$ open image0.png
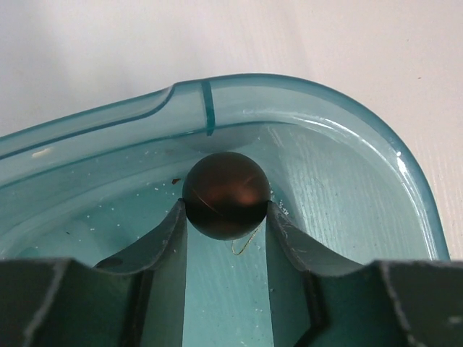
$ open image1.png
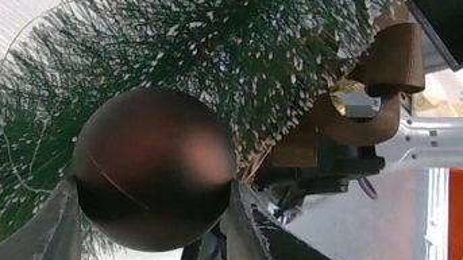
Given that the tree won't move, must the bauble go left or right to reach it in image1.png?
right
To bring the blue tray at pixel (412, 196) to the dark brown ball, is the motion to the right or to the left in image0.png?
left
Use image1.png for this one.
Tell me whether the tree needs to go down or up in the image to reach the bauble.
down
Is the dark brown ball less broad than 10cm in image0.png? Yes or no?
yes
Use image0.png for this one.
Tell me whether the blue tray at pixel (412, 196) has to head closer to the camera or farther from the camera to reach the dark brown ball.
closer
